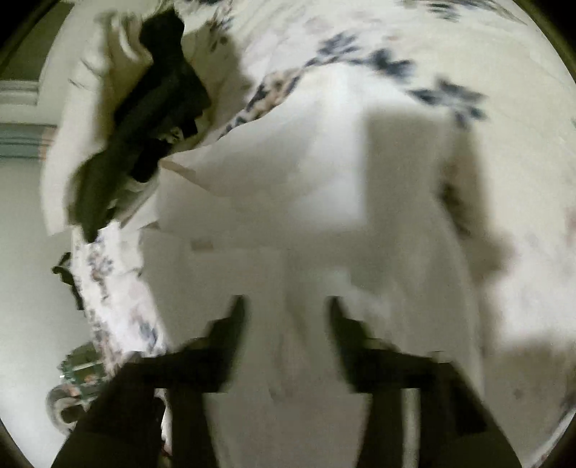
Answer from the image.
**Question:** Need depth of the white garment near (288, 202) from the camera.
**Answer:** about 135 mm

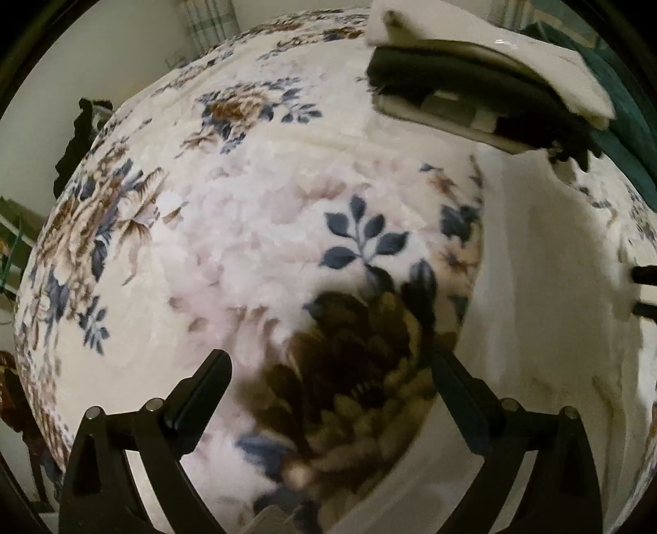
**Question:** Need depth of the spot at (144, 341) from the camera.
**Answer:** about 153 mm

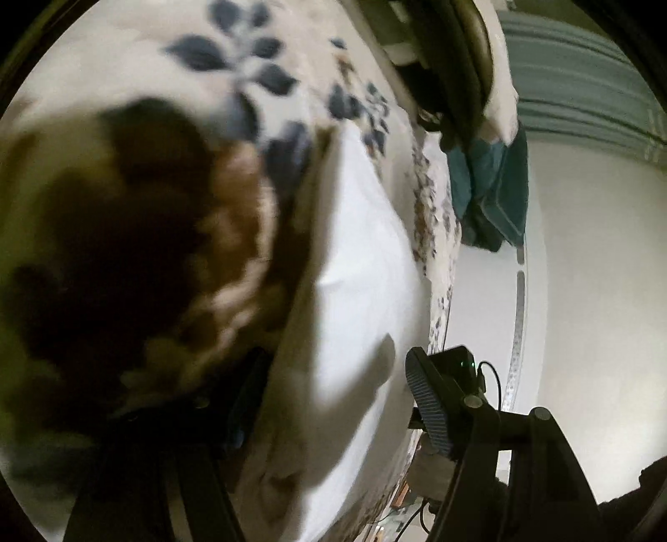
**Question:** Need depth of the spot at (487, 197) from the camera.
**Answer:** about 698 mm

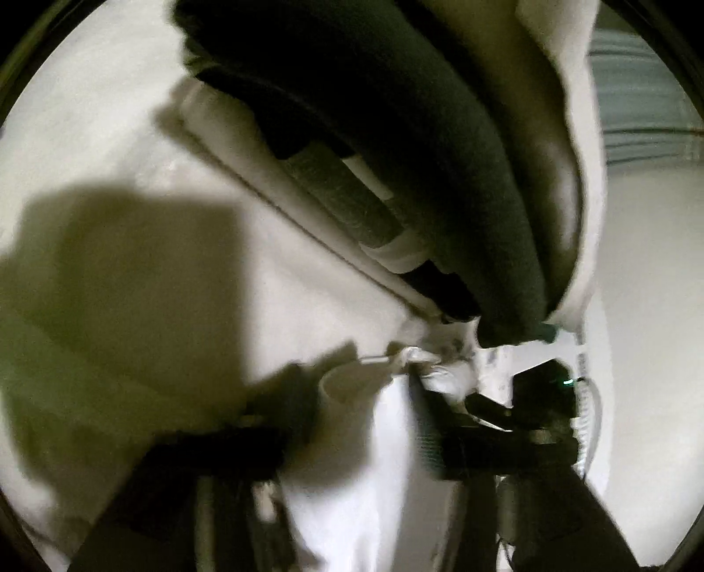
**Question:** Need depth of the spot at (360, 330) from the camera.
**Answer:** about 168 mm

